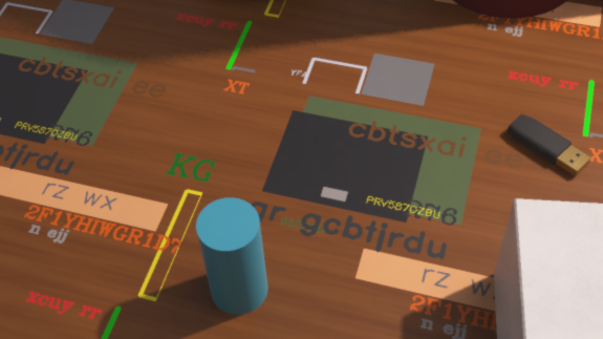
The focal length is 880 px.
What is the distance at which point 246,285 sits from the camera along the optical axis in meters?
0.380

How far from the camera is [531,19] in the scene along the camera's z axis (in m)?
0.506

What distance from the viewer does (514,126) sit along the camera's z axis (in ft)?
1.474

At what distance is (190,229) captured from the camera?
42.7 cm

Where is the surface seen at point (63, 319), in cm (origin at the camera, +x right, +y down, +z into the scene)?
(-10.9, 6.8, 39.9)

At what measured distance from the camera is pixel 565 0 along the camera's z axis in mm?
513

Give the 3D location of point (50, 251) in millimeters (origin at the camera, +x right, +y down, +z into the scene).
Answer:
(-121, 39, 421)

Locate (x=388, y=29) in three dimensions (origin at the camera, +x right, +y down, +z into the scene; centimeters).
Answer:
(5.0, -8.0, 50.5)

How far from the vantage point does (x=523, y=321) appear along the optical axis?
325mm

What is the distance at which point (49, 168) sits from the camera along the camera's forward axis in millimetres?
452

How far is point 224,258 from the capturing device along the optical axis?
360 millimetres

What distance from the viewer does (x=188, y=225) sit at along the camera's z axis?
42.8cm
